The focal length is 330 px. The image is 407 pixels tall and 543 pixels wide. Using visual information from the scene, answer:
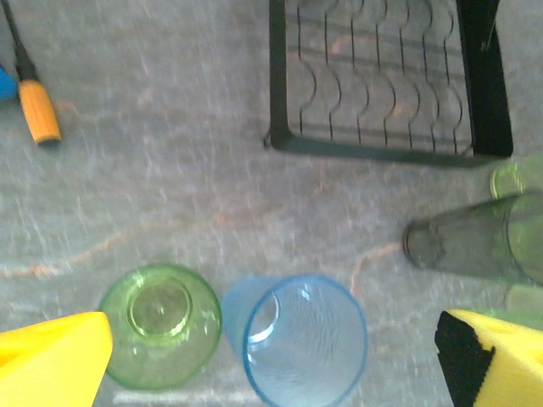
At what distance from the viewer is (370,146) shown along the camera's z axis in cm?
32.4

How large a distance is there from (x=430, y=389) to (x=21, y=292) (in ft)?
1.416

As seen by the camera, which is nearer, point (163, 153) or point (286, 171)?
point (163, 153)

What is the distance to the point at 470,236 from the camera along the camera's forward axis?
303mm

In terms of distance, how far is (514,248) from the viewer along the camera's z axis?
0.264m

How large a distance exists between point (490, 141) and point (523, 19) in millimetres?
294

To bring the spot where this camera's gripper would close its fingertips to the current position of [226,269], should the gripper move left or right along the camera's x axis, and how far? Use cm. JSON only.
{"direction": "left", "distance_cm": 4.2}

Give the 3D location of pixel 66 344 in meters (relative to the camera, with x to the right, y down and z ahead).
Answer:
(-0.048, 0.033, 0.078)

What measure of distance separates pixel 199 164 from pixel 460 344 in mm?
294

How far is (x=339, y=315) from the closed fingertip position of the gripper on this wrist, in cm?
16.3

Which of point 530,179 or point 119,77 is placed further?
point 530,179

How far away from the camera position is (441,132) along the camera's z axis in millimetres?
422

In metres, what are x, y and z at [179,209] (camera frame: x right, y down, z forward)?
(-0.086, 0.005, 0.328)

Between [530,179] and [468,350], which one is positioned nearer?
[468,350]

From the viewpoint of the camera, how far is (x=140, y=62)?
339 millimetres

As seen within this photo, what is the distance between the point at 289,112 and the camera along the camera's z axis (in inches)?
14.27

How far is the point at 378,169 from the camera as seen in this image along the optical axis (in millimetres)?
406

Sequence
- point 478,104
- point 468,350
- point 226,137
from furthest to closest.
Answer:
point 478,104
point 226,137
point 468,350

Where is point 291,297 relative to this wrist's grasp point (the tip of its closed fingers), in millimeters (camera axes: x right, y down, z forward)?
(24, 62, 255)

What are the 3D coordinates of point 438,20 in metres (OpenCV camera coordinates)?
(0.232, -0.249, 0.448)

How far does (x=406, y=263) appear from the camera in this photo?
0.398m

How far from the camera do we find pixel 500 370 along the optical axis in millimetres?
69

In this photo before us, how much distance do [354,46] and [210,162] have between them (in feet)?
0.740

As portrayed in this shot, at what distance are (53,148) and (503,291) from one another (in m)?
0.551

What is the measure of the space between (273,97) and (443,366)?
29.0 centimetres

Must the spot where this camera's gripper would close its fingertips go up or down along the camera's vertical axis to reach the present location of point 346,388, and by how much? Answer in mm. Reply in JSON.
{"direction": "down", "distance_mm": 80}

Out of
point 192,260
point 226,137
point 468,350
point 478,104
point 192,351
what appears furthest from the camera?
point 478,104
